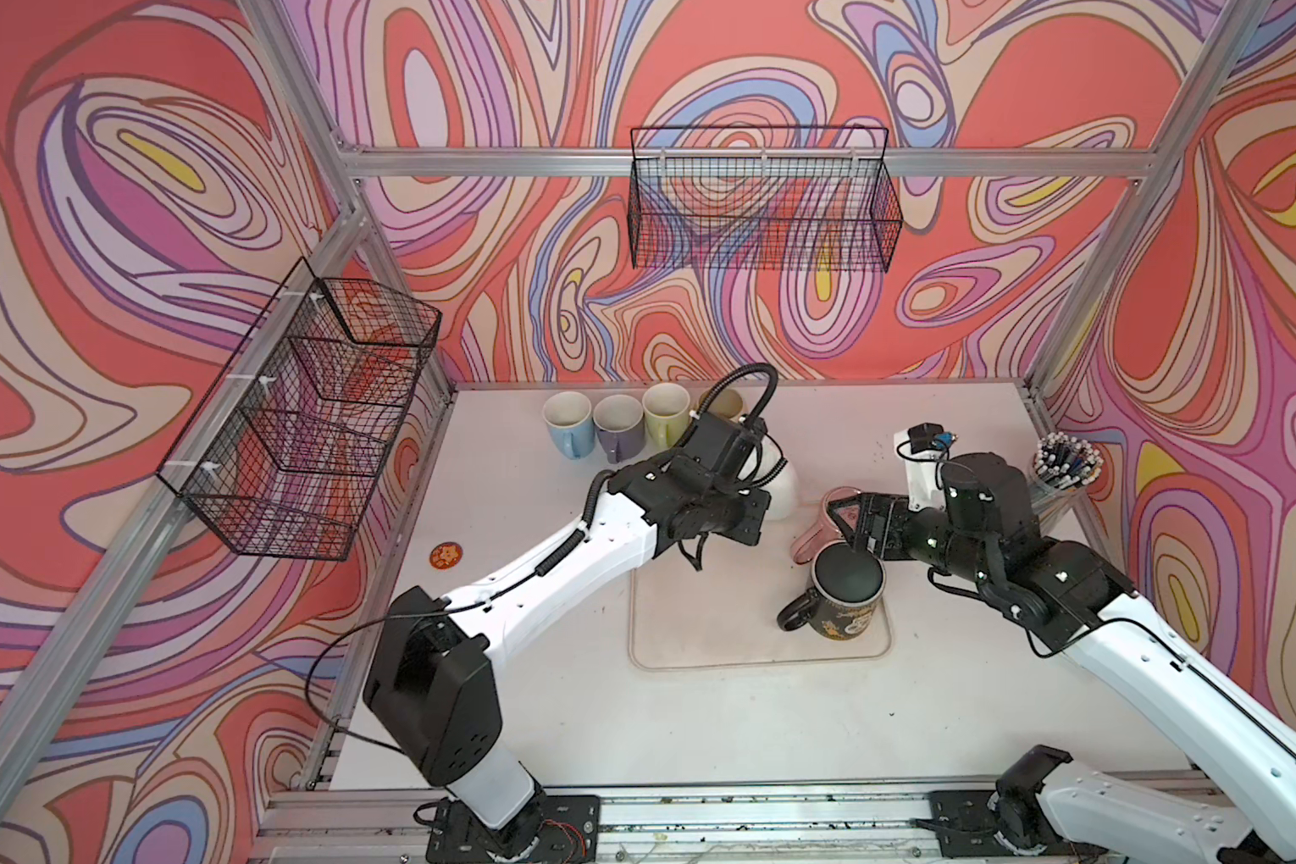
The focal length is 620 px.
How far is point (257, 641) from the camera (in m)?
0.766
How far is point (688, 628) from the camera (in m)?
0.911
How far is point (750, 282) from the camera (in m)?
1.105
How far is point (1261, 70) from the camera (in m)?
0.761
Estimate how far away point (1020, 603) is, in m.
0.510
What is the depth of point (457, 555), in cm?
98.5
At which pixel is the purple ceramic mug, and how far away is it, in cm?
(620, 428), 106.0 cm
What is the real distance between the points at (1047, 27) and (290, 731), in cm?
135.3
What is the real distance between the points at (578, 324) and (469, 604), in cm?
78.2
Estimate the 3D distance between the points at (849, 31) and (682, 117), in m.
0.246
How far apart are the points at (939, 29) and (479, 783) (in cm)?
102.1
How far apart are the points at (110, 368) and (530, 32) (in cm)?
61.2
